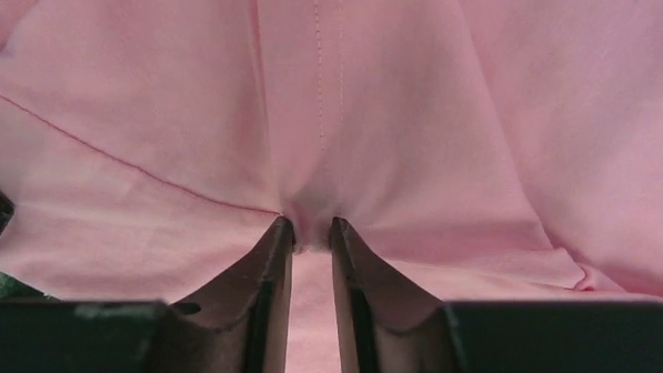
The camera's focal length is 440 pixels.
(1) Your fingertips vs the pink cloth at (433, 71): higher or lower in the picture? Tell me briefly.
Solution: The fingertips are lower in the picture.
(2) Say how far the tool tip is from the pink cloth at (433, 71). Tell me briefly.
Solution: About 64 mm from the pink cloth.
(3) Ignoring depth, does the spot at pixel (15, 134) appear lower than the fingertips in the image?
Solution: No.
